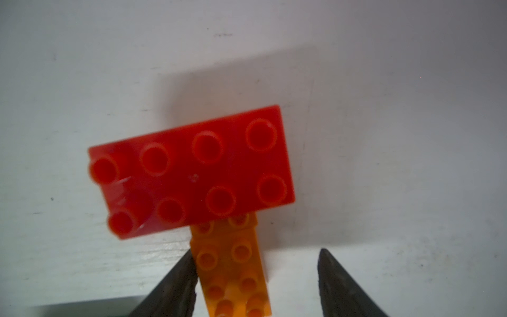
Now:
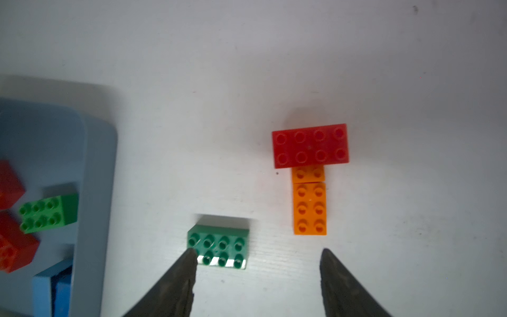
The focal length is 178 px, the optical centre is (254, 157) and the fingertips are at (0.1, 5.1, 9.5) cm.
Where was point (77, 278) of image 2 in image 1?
out of view
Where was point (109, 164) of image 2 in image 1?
out of view
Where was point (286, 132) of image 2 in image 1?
[116, 151]
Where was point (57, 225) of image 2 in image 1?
out of view
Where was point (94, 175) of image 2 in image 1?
out of view
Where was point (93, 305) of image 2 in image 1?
out of view
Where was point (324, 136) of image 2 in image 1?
[223, 149]
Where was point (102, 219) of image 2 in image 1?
out of view
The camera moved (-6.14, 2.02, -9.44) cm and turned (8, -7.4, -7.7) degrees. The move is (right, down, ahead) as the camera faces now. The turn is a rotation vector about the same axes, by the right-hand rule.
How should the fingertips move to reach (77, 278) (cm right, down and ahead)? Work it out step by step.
Same point in image 1: out of view, so can't triangulate
Estimated depth ≈ 18.5 cm
Right of the camera ≈ -18.5 cm
Down from the camera ≈ 11.7 cm
From the fingertips = (right, down, depth) - fingertips = (-18.5, 11.7, 18.5) - (0.1, 5.1, 9.5) = (-18.6, 6.6, 9.0) cm
Between the fingers? no
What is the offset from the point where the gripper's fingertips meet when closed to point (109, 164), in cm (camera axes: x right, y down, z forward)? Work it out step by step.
Same point in image 1: out of view, so can't triangulate
Estimated depth ≈ 20.6 cm
Right of the camera = (x - centre x) × depth / focal length = (109 - 254) × 20.6 / 178 = -16.8 cm
Down from the camera = (y - centre y) × depth / focal length = (164 - 157) × 20.6 / 178 = 0.8 cm
From the fingertips = (right, down, depth) - fingertips = (-16.8, 0.8, 20.6) - (0.1, 5.1, 9.5) = (-16.9, -4.3, 11.1) cm
Between the fingers? no
